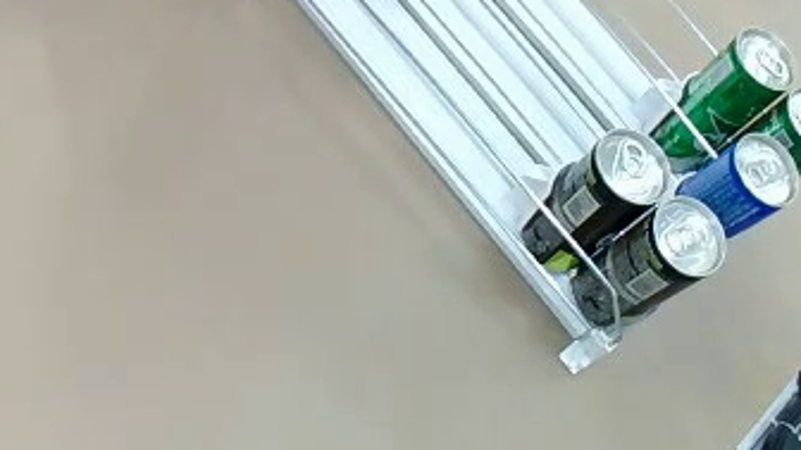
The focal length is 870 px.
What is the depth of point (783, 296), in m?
0.684
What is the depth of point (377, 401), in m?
0.536
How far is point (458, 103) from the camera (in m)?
0.622
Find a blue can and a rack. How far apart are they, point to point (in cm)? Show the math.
Blue can: pixel (747, 184), depth: about 51.7 cm
Rack: pixel (504, 72), depth: about 64.7 cm
Gap across the image: about 17.6 cm
Depth gap = 64.7 - 51.7 = 13.0 cm
Distance = sqrt(gap across the image^2 + depth gap^2) = sqrt(17.6^2 + 13.0^2) = 21.9 cm
